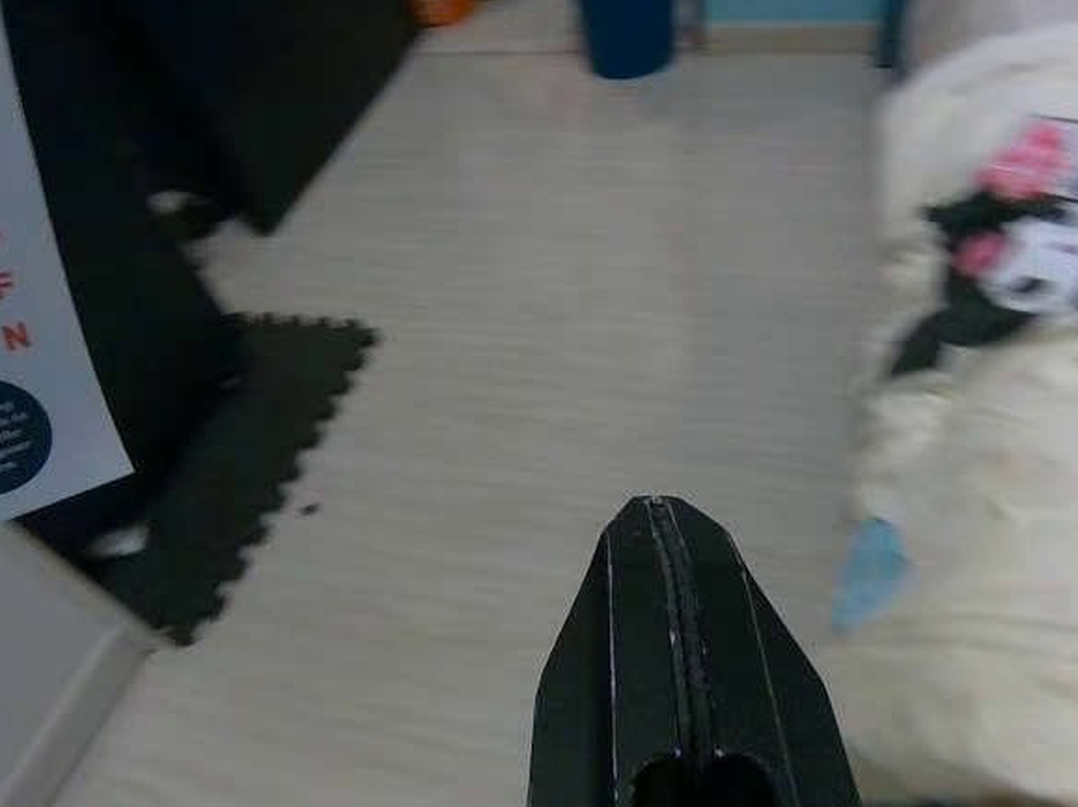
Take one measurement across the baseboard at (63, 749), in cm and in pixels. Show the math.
Physical size: about 5.3 cm
Edges: (37, 733), (78, 759)
Apparent size = sqrt((78 - 37)^2 + (759 - 733)^2) = 49 px
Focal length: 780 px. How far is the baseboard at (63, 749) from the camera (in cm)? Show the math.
Distance = focal length * physical size / apparent size = 780 * 5.3 / 49 = 84.4 cm
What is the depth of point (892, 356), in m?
0.57
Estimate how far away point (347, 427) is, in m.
1.10
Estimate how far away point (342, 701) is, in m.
0.85
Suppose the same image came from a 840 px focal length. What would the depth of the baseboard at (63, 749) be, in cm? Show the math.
Distance = focal length * physical size / apparent size = 840 * 5.3 / 49 = 90.9 cm
